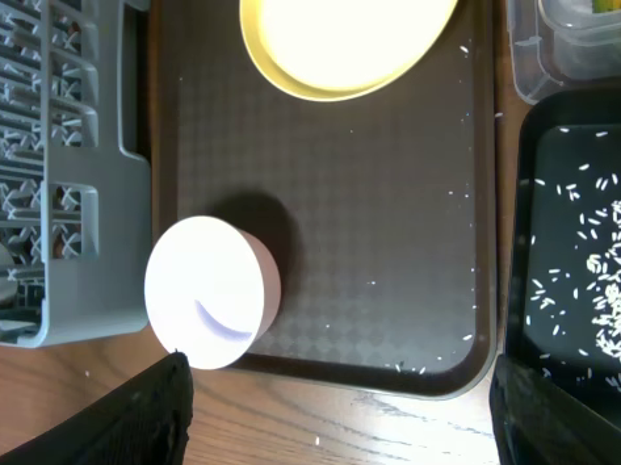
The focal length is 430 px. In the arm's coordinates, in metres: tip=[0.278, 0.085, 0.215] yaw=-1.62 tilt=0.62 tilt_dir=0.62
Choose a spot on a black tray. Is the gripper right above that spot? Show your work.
Black tray: at (353, 179)
Spot straight below the gripper: (466, 296)
Gap right in the image ≈ -0.084 m
Gap up in the image ≈ 0.088 m
Image right, in the arm's axes = (cos(yaw), sin(yaw)) = (cos(-1.62), sin(-1.62)) = (-0.049, -0.999)
Image up, in the arm's axes = (-sin(yaw), cos(yaw)) = (0.999, -0.049)
Move = gap right × image right + gap up × image up = -0.084 × (-0.049, -0.999) + 0.088 × (0.999, -0.049) = (0.092, 0.080) m
New position = tip + move = (0.278, 0.085) + (0.092, 0.080) = (0.370, 0.165) m
Length of the move = √(0.092² + 0.080²) = 0.122 m
Lined up (within 0.02 m)? 0.122 ≥ 0.02, so no
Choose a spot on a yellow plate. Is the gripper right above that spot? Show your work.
Yellow plate: at (332, 47)
Spot straight below the gripper: (466, 296)
Gap right in the image ≈ -0.102 m
Gap up in the image ≈ 0.195 m
Image right, in the arm's axes = (cos(yaw), sin(yaw)) = (cos(-1.62), sin(-1.62)) = (-0.049, -0.999)
Image up, in the arm's axes = (-sin(yaw), cos(yaw)) = (0.999, -0.049)
Move = gap right × image right + gap up × image up = -0.102 × (-0.049, -0.999) + 0.195 × (0.999, -0.049) = (0.200, 0.092) m
New position = tip + move = (0.278, 0.085) + (0.200, 0.092) = (0.478, 0.177) m
Length of the move = √(0.200² + 0.092²) = 0.220 m
Lined up (within 0.02 m)? 0.220 ≥ 0.02, so no
